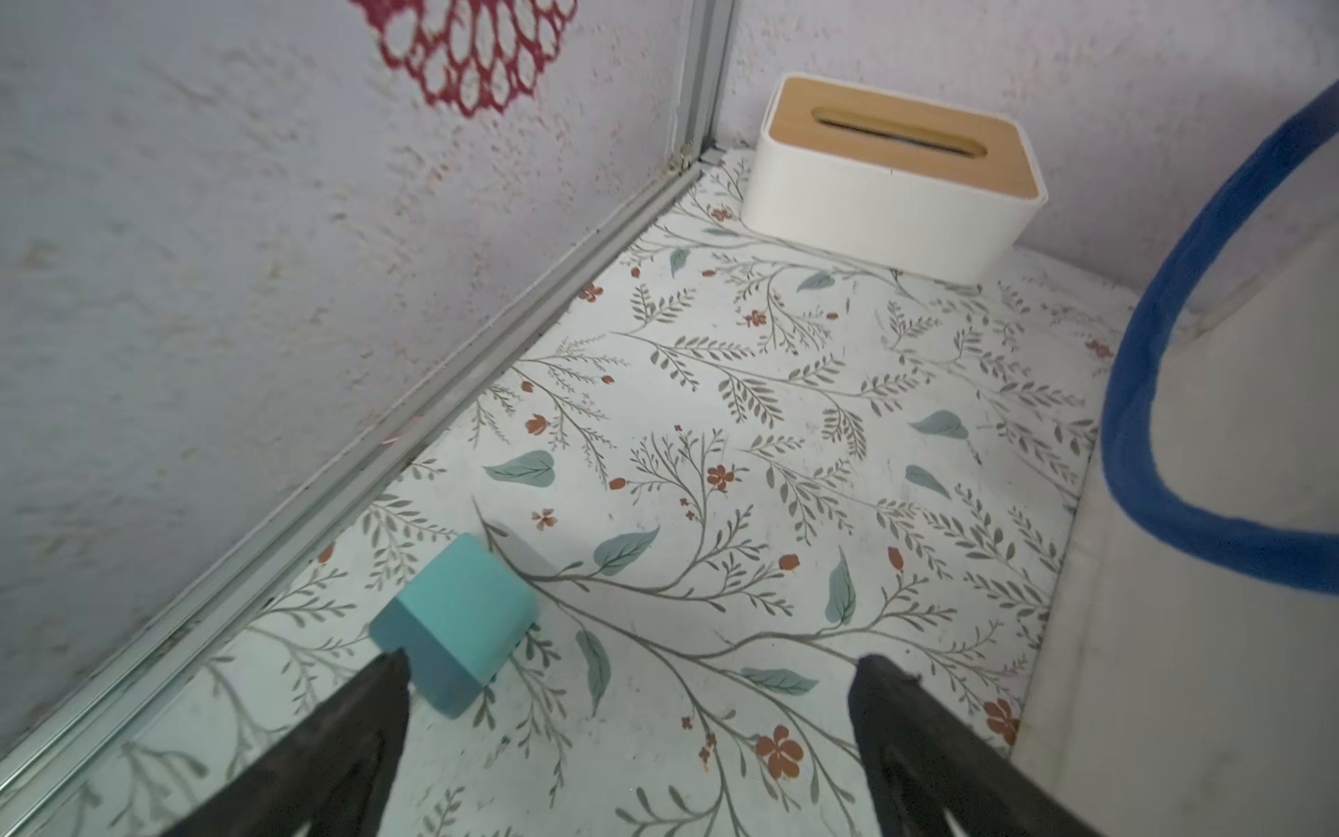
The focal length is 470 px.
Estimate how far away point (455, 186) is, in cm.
26.8
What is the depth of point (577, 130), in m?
0.337
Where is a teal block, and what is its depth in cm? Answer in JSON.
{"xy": [457, 623], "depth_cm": 16.4}
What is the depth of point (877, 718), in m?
0.084
